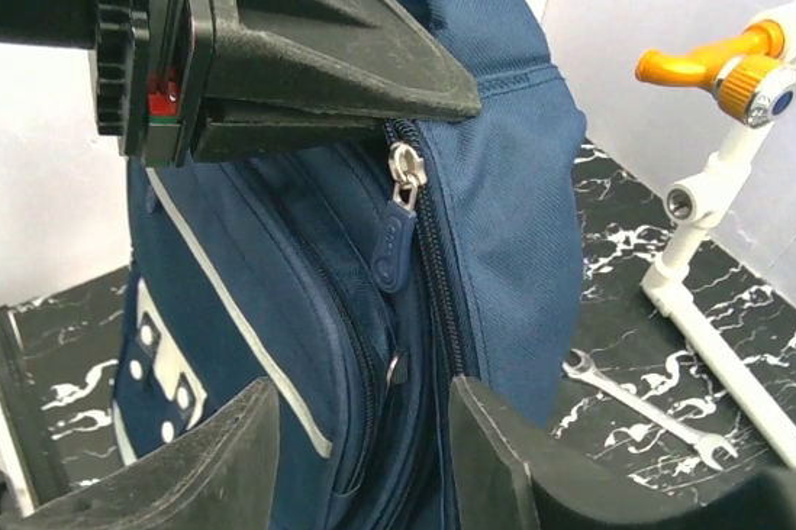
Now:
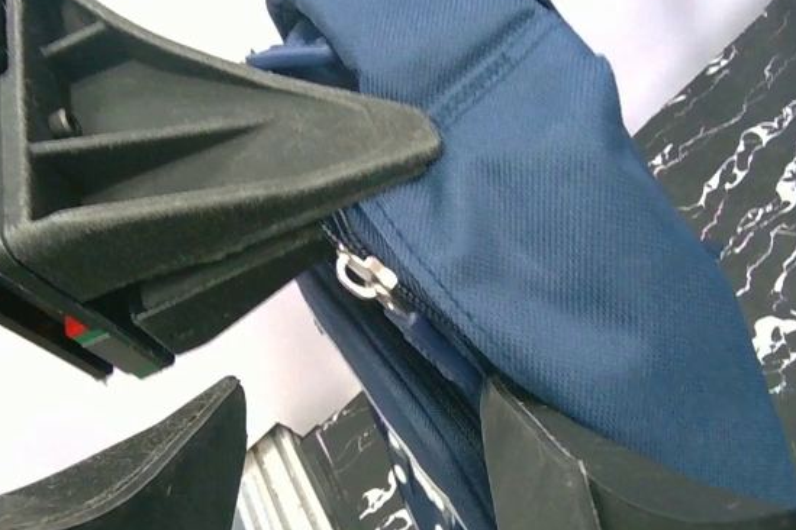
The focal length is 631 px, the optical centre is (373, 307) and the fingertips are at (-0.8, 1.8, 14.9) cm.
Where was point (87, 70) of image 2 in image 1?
out of view
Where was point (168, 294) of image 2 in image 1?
[247, 117]
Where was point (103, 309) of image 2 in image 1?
[202, 106]
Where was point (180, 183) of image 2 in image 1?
[315, 42]
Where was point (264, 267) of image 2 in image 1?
[322, 129]
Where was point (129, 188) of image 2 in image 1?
[278, 25]
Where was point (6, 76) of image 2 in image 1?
out of view
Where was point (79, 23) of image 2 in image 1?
out of view
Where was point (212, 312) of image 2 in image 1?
[257, 143]
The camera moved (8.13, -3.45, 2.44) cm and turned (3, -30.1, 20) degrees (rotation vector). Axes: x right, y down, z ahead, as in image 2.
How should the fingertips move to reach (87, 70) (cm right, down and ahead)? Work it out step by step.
In image 1: out of view, so can't triangulate
Depth by eye ~ 14.6 cm
Right of the camera = (x - centre x) * depth / focal length = (87 - 373) * 14.6 / 631 = -6.6 cm
Down from the camera = (y - centre y) * depth / focal length = (70 - 307) * 14.6 / 631 = -5.5 cm
Offset = (right, down, depth) - fingertips = (-6.6, -5.5, 14.6) - (-0.8, 1.8, 14.9) = (-5.8, -7.3, -0.3) cm
Between the fingers? no
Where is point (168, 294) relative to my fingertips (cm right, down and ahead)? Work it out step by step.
In image 1: (247, 117)
Lens distortion: small
With the camera's turn undone = (247, 117) rotated by (-3, 30.1, -20) degrees = (527, 147)
Shift in x = 527 - 168 = 359 px
Pixels from centre = 527 - 373 = 154 px
Depth = (focal length * move right - pixels from centre * move ahead) / shift = (631 * 8.13 - 154 * 2.44) / 359 = (5130.03 - 375.76) / 359 = 4754.27 / 359 = 13.2 cm
Right of the camera = (x - centre x) * depth / focal length = (168 - 373) * 13.2 / 631 = -4.3 cm
Down from the camera = (y - centre y) * depth / focal length = (294 - 307) * 13.2 / 631 = -0.3 cm
Offset = (right, down, depth) - fingertips = (-4.3, -0.3, 13.2) - (-0.8, 1.8, 14.9) = (-3.5, -2.1, -1.7) cm
Between the fingers? no
